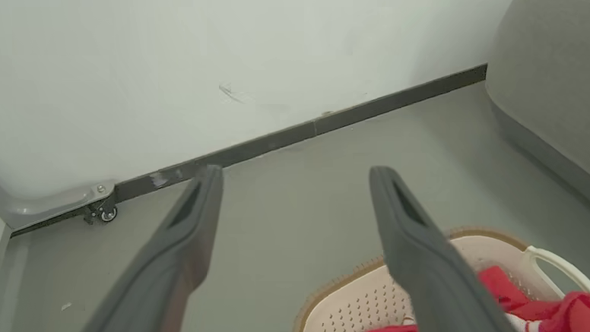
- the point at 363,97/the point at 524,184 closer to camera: The point at 524,184
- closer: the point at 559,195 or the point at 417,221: The point at 417,221
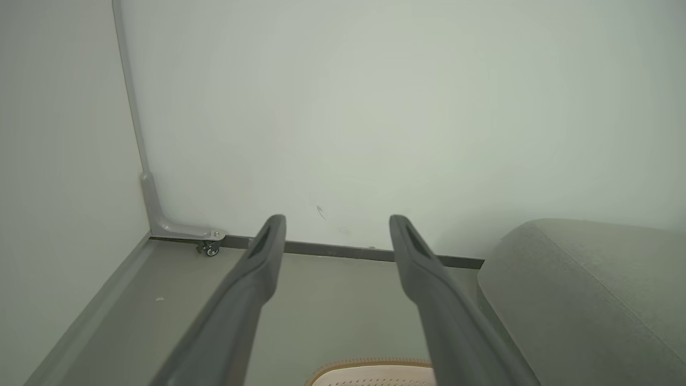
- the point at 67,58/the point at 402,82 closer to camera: The point at 67,58
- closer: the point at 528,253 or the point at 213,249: The point at 528,253
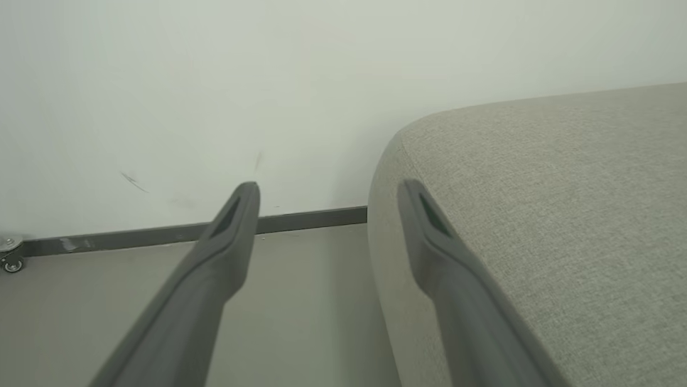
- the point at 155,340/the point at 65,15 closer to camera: The point at 155,340
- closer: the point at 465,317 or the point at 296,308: The point at 465,317
